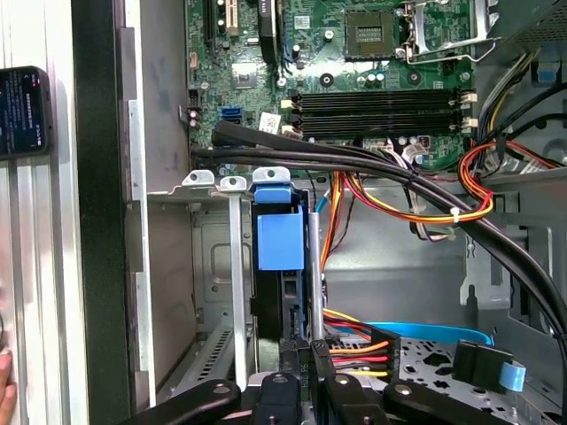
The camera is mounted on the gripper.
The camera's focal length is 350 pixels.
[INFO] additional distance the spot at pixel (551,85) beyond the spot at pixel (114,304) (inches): 6.1
